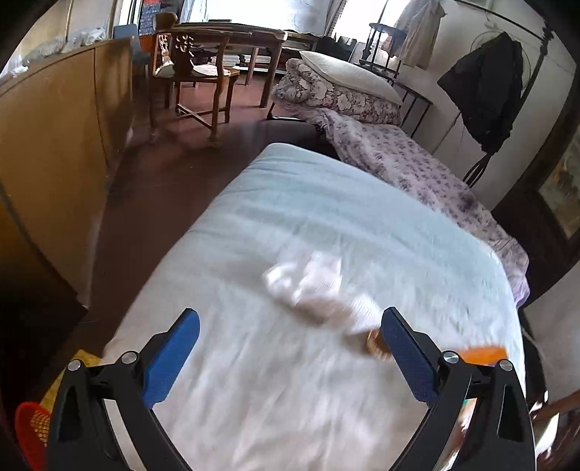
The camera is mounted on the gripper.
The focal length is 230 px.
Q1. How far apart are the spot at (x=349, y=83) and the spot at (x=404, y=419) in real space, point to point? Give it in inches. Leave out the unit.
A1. 55.5

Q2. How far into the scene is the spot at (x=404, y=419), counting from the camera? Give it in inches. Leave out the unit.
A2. 4.4

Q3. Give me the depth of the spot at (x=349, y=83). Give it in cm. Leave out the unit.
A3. 105.5

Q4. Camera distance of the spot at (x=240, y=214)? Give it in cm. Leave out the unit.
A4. 20.6

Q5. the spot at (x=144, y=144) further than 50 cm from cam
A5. yes

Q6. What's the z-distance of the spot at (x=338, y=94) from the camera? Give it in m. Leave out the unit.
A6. 1.060

